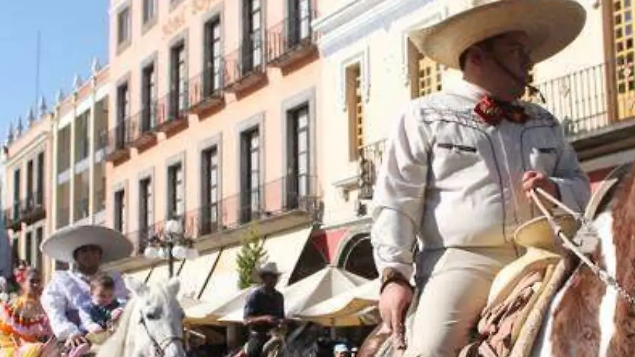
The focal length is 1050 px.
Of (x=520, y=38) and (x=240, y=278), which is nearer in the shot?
(x=520, y=38)

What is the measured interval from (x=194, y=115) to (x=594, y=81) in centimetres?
1614

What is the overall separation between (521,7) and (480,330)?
116cm

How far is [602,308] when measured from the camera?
302 centimetres

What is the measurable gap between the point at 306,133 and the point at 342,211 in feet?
9.71

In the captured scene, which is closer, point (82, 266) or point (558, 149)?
point (558, 149)

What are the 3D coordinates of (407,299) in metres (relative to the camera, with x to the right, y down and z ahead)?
(0.30, 0.41, 3.51)

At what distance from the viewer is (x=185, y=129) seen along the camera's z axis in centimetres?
3185

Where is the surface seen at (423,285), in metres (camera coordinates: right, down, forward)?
(0.37, 0.37, 3.61)

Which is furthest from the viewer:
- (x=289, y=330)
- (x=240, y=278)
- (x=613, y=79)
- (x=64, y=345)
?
(x=240, y=278)

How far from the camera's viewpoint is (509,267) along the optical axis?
3.43 metres

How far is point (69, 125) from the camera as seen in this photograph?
44.0 metres

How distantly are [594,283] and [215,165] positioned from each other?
27.3 m

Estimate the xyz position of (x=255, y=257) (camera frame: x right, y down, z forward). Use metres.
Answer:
(-1.35, 1.71, 22.82)

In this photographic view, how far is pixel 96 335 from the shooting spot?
7325mm

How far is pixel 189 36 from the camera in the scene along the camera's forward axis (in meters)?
32.0

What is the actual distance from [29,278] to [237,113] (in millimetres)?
19944

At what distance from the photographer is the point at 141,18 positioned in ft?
119

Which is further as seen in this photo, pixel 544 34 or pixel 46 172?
pixel 46 172

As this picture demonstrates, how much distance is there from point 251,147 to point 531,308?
25.2 metres

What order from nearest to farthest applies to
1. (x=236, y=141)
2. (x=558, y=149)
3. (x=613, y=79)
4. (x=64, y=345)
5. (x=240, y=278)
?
(x=558, y=149)
(x=64, y=345)
(x=613, y=79)
(x=240, y=278)
(x=236, y=141)

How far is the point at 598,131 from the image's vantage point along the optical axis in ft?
53.4

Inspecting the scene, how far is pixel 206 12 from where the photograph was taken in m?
30.9
